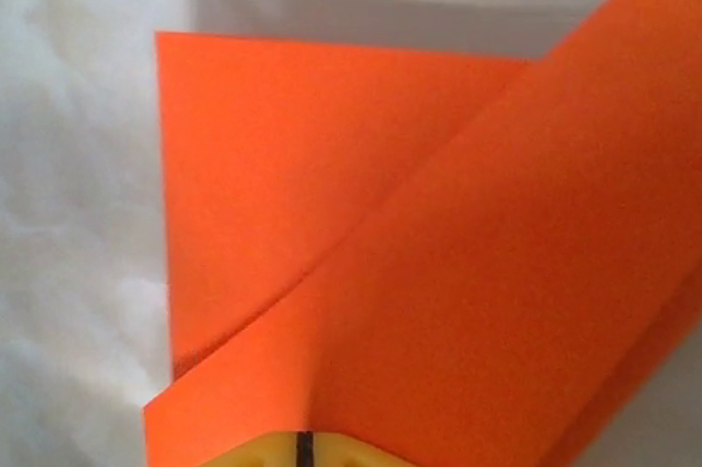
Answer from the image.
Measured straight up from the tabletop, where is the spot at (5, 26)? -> 0.0cm
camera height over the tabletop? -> 7.7cm
